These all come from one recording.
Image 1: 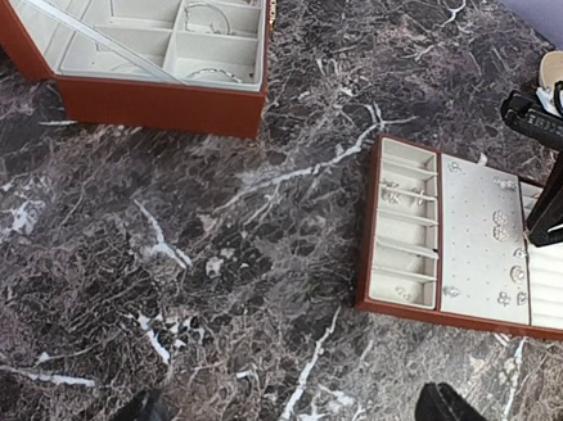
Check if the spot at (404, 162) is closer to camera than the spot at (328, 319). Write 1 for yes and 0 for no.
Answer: 0
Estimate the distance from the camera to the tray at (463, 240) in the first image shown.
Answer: 0.345 m.
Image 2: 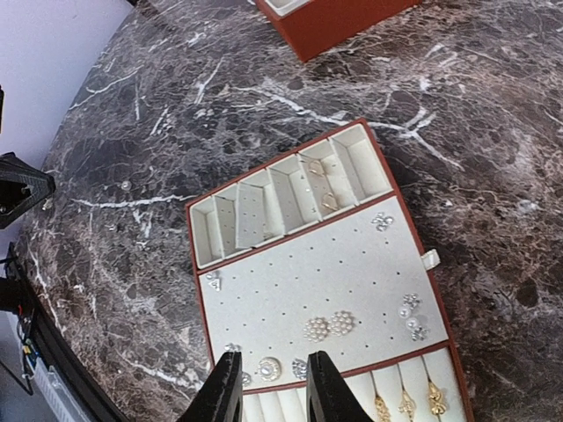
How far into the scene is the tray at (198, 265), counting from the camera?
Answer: 0.219 m.
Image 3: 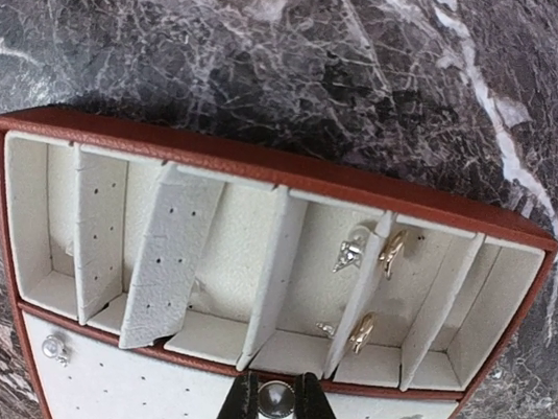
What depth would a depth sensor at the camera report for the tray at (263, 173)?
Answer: 0.074 m.
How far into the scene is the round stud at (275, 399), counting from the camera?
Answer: 0.078 m.
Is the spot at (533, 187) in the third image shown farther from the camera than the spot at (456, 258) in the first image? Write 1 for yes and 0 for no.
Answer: 0
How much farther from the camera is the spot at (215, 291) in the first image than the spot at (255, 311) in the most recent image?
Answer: 0.231 m.
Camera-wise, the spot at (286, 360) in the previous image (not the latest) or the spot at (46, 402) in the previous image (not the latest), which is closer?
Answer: The spot at (286, 360) in the previous image (not the latest).
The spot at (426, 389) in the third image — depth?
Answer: 0.098 m.
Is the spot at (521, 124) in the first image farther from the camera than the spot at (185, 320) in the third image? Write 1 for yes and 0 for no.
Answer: 1
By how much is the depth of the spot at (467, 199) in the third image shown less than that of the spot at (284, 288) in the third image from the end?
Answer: 0.232 m.
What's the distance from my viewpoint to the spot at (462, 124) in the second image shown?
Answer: 0.180 m.
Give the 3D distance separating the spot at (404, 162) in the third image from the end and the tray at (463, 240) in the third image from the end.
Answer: 0.091 m.
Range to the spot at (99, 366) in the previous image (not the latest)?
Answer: 0.272 m.
